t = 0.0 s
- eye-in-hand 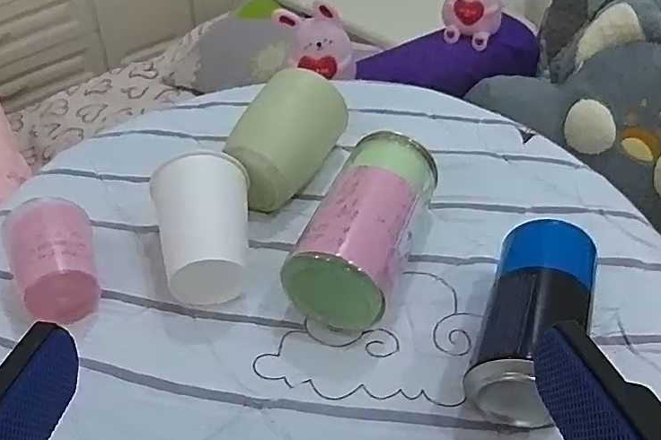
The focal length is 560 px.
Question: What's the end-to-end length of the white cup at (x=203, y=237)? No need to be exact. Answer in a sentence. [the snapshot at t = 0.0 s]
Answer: It comes to about 10cm.

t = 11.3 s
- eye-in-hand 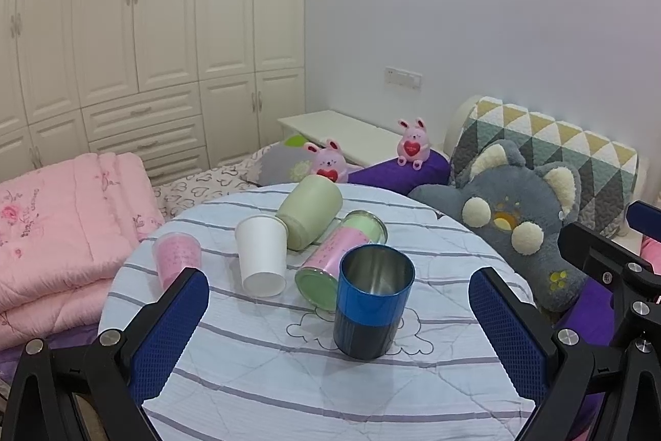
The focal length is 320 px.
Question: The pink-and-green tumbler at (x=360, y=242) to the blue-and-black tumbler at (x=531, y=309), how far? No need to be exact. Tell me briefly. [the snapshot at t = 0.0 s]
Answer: ~10cm

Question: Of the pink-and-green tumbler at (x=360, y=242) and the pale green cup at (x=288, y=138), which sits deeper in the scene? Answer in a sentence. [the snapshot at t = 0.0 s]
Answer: The pale green cup is further.

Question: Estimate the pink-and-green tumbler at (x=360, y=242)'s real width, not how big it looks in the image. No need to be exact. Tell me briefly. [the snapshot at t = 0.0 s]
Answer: Approximately 6cm.

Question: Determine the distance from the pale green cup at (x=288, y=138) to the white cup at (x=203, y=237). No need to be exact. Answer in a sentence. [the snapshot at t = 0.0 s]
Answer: It comes to 11cm.

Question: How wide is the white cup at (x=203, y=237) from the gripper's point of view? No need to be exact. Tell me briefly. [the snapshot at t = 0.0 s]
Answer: About 6cm, judging by the image.

